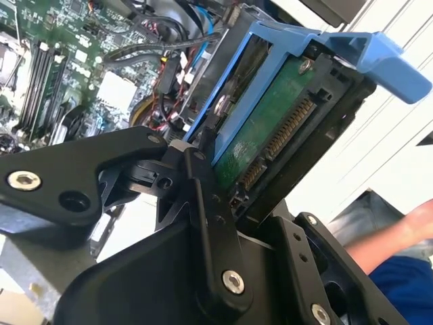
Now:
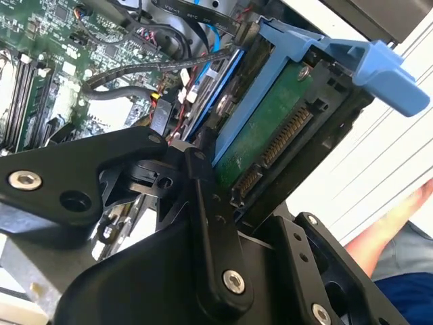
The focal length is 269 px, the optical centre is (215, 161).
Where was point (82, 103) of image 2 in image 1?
[92, 88]
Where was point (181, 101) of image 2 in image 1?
[180, 82]
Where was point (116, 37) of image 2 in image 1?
[123, 28]
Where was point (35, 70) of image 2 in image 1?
[51, 57]
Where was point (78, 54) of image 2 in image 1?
[89, 43]
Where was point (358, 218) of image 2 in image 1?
[341, 196]
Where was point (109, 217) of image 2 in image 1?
hidden
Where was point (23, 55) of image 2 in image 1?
[42, 43]
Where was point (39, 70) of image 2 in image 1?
[56, 57]
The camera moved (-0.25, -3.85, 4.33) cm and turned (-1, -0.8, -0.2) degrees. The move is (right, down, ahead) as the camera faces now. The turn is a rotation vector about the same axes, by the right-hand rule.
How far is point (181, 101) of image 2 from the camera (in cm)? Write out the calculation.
In image 1: (180, 82)
Lens distortion: small
With the camera's turn undone = (180, 82) rotated by (1, 0.8, 0.2) degrees = (184, 77)
Shift in y = 77 − 101 = -24 px
Pixels from centre = 77 − 161 = -84 px
Depth = (focal length × move down − pixels from centre × move ahead) ÷ shift = (269 × (-3.85) − (-84) × 4.33) ÷ (-24) = (-1035.65 − (-363.72)) ÷ (-24) = -671.93 ÷ (-24) = 28.0 cm
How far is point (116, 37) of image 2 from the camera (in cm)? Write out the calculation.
In image 1: (123, 28)
Lens distortion: small
With the camera's turn undone = (123, 28) rotated by (1, 0.8, 0.2) degrees = (127, 22)
Shift in y = 22 − 37 = -15 px
Pixels from centre = 22 − 161 = -139 px
Depth = (focal length × move down − pixels from centre × move ahead) ÷ shift = (269 × (-3.85) − (-139) × 4.33) ÷ (-15) = (-1035.65 − (-601.87)) ÷ (-15) = -433.78 ÷ (-15) = 28.9 cm
